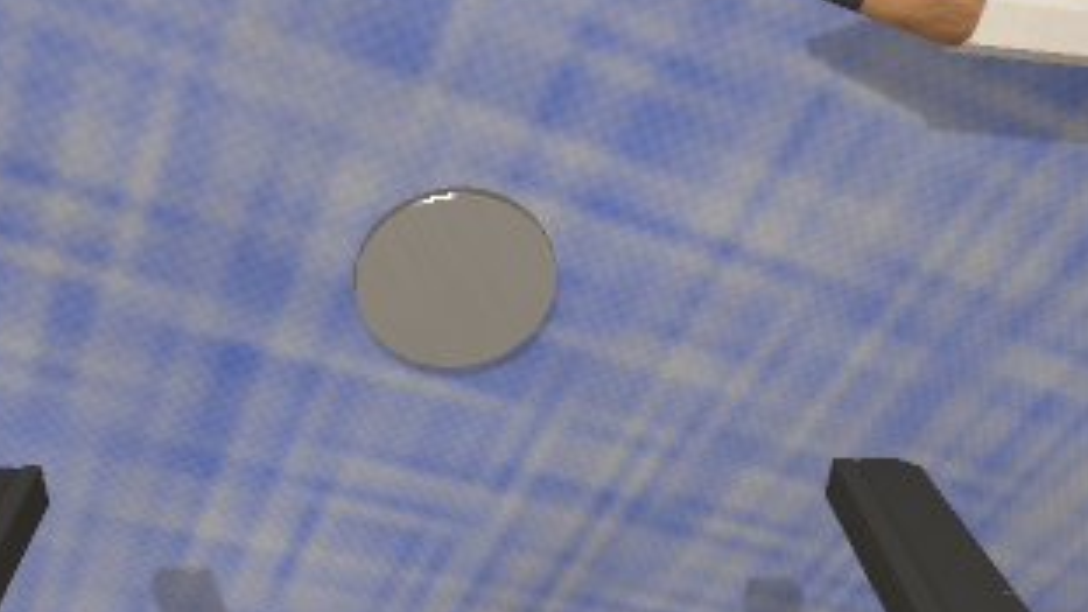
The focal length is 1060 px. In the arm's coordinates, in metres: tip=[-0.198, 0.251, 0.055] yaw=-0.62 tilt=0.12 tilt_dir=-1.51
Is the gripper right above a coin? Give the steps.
Coin: pixel (456, 278)
Going straight down, the gripper lands at: (419, 319)
Gap right in the picture ~ 0.004 m
Gap up in the picture ~ 0.005 m
Picture right, in the arm's axes = (cos(yaw), sin(yaw)) = (cos(-0.62), sin(-0.62)) = (0.814, -0.581)
Picture up, in the arm's axes = (-sin(yaw), cos(yaw)) = (0.581, 0.814)
Move = gap right * picture right + gap up * picture up = 0.004 * (0.814, -0.581) + 0.005 * (0.581, 0.814) = (0.006, 0.002) m
Goal = tip + move = (-0.198, 0.251) + (0.006, 0.002) = (-0.192, 0.253) m
Distance to move = sqrt(0.006**2 + 0.002**2) = 0.006 m
Lined up (within 0.02 m)? 0.006 < 0.02, so yes
